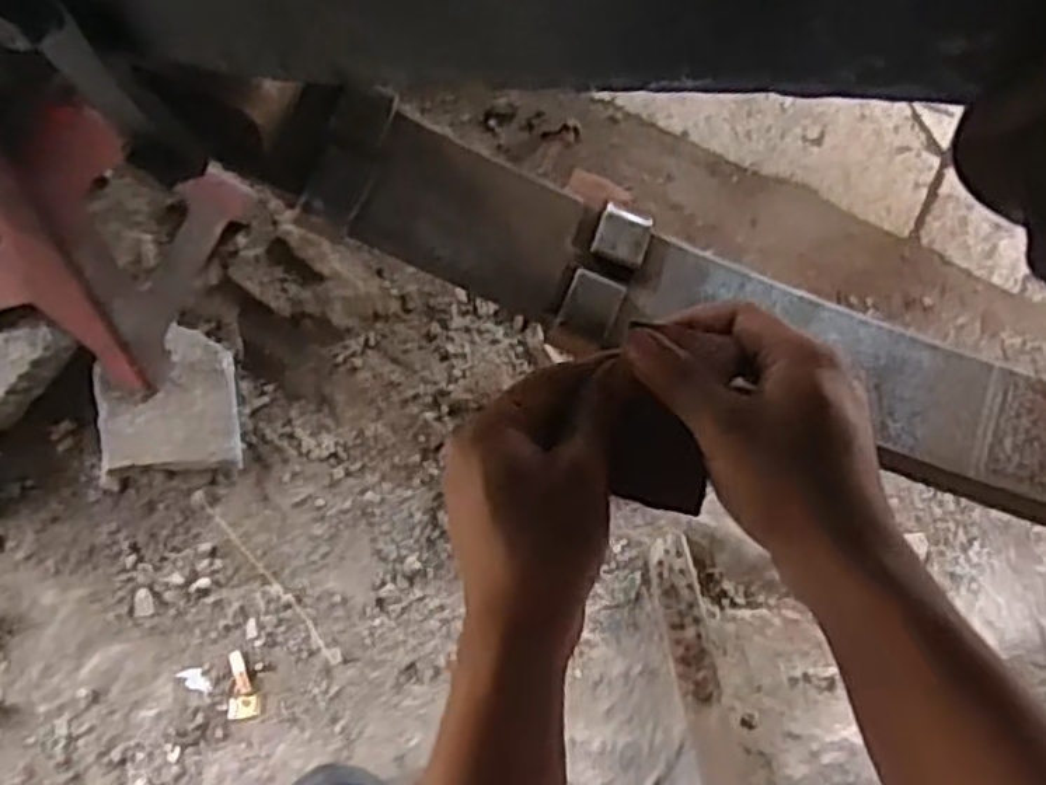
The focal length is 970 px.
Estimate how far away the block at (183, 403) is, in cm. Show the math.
Opposite edges: (173, 323), (173, 470)
Actual span ~ 11.2 cm
Span in pixels = 470 - 323 = 147 px
Depth = focal length * actual span / span in pixels = 970 * 11.2 / 147 = 73.9 cm
